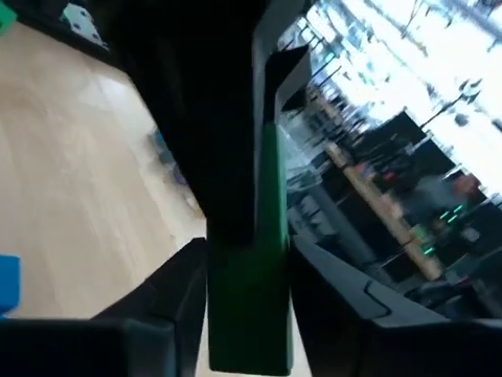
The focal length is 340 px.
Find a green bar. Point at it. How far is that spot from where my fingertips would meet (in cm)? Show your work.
Where the fingertips would meet: pixel (248, 247), depth ≈ 10.9 cm
Green bar: pixel (249, 293), depth ≈ 9.4 cm
Forward = object depth - fingertip depth = 9.4 - 10.9 = -1.5 cm
Right of the fingertips ≈ -0.1 cm
Down from the fingertips ≈ 1.0 cm
Straight-line distance = sqrt(forward^2 + right^2 + down^2) = sqrt((-1.5)^2 + (-0.1)^2 + 1.0^2) = 1.8 cm
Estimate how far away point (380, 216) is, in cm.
255.9
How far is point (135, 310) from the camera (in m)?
0.060
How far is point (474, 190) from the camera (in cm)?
255.6
